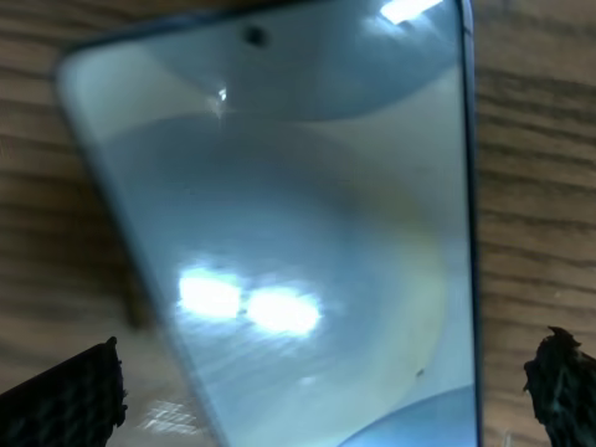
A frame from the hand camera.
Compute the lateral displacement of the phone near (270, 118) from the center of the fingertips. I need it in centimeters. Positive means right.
-0.9
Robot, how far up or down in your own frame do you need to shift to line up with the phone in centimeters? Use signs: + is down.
-5.5
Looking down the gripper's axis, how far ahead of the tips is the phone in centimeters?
1.3
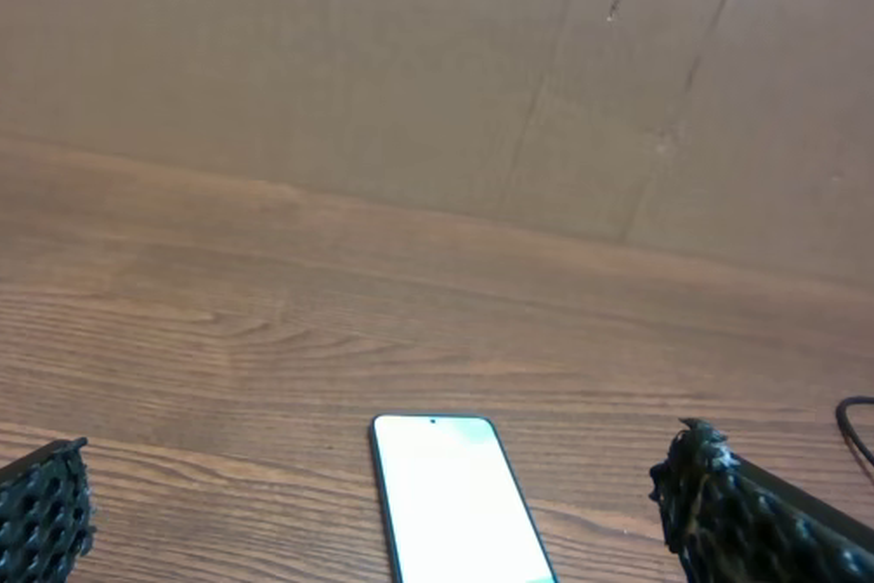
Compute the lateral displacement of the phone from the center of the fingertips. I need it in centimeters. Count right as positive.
4.9
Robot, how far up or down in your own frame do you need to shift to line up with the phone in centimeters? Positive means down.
16.0
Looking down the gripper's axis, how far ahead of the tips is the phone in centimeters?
12.0
